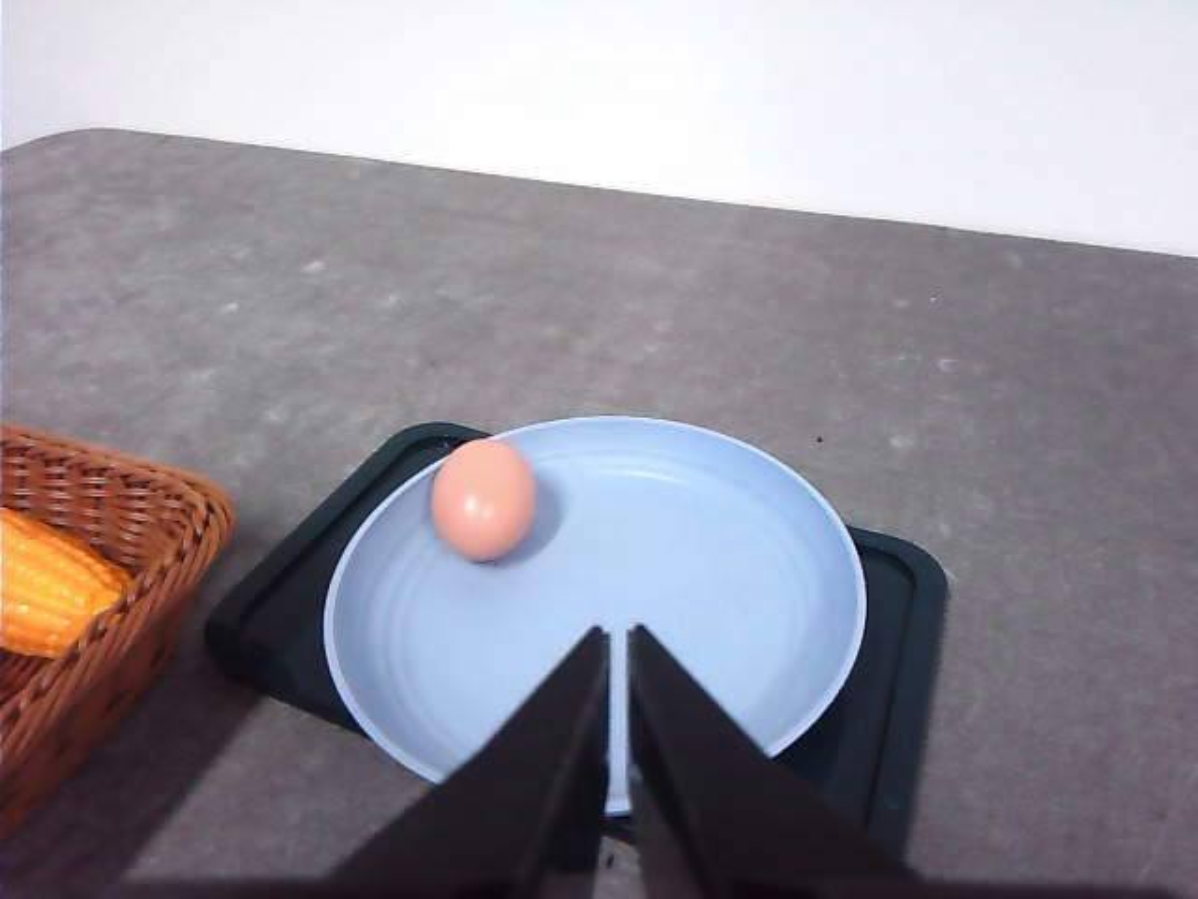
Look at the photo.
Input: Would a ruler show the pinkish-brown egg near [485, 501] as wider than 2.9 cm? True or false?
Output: True
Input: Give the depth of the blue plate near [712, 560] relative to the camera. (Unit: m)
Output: Approximately 0.350 m.
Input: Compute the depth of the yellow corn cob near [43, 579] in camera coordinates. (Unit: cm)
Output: About 29.3 cm from the camera.
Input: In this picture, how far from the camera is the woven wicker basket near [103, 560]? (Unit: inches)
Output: The camera is 12.3 in from the woven wicker basket near [103, 560].
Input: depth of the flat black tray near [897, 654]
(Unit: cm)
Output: 31.9 cm.
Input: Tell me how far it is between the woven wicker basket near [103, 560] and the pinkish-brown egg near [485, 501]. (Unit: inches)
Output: Around 5.5 in.
